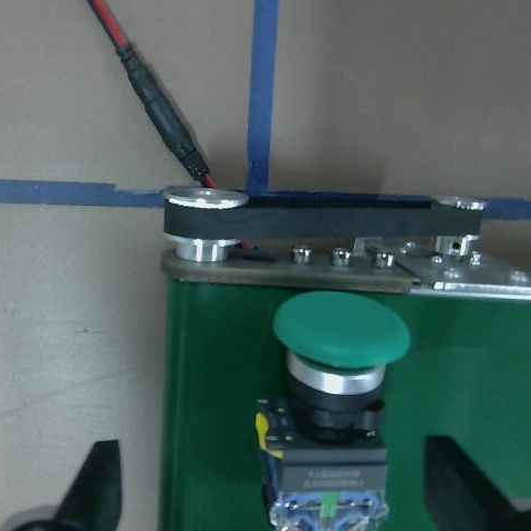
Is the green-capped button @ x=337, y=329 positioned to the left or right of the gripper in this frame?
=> right
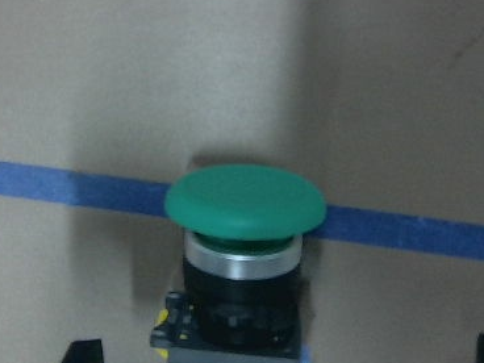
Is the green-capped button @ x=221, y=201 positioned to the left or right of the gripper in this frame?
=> left
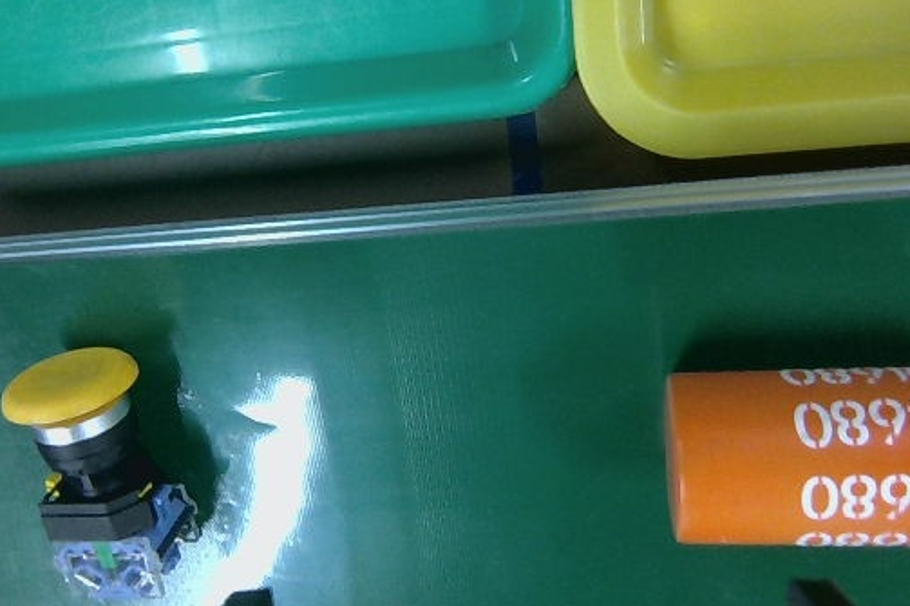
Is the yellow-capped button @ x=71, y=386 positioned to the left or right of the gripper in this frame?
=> left
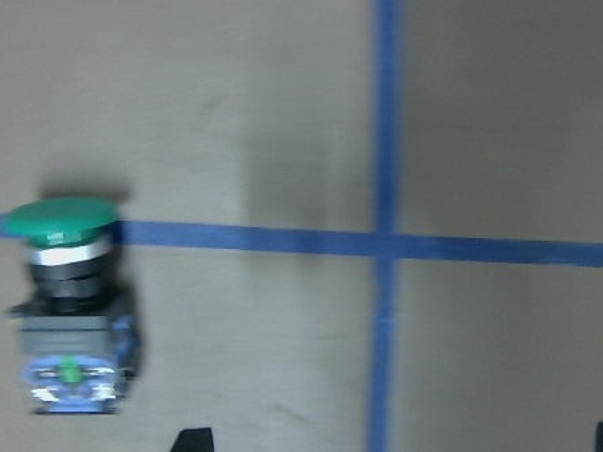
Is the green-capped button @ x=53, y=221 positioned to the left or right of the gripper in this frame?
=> left
